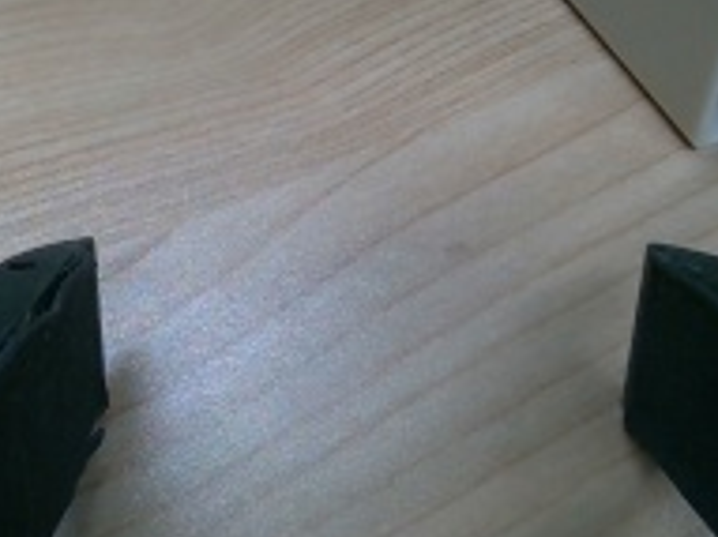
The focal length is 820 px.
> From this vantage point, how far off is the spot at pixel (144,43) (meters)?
0.133 meters
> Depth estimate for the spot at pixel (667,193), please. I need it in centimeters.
12.7 centimeters
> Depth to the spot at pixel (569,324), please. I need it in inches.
4.5 inches
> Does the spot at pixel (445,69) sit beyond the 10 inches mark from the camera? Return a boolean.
false
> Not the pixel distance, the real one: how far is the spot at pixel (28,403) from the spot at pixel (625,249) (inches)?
3.4 inches
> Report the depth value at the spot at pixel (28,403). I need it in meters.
0.071 meters
